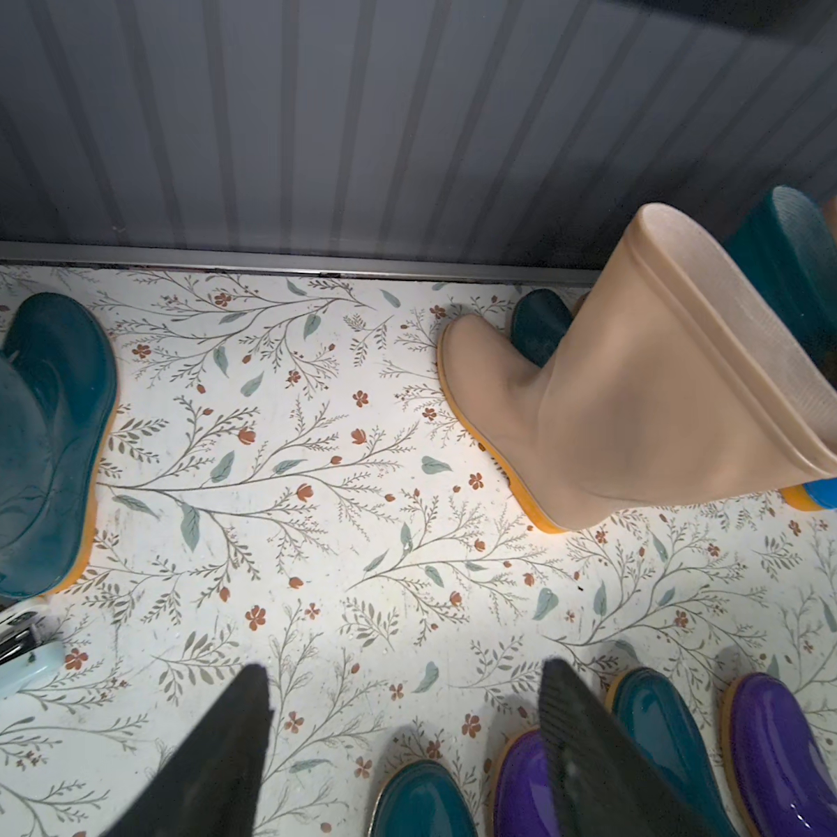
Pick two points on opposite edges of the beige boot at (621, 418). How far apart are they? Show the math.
True span ≈ 25.2 cm
Edges: (511, 485), (781, 322)
Apparent span = sqrt((781 - 511)^2 + (485 - 322)^2) = 315 px
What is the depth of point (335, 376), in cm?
48.2
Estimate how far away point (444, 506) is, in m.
0.456
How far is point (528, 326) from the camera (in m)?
0.525
